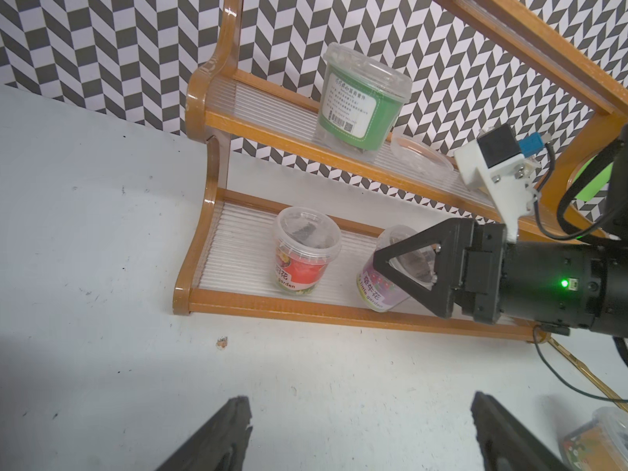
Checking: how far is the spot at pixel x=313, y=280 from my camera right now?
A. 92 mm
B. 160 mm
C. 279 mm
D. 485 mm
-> C.
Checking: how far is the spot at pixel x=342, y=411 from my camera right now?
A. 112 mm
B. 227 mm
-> B.
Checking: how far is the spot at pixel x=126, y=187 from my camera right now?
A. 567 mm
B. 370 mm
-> B.
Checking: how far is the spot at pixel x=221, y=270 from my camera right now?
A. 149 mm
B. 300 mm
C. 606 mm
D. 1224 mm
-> B.
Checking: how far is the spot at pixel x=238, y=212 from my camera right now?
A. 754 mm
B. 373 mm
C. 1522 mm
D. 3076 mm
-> B.
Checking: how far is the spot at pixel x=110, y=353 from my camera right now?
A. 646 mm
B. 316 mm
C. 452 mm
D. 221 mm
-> D.
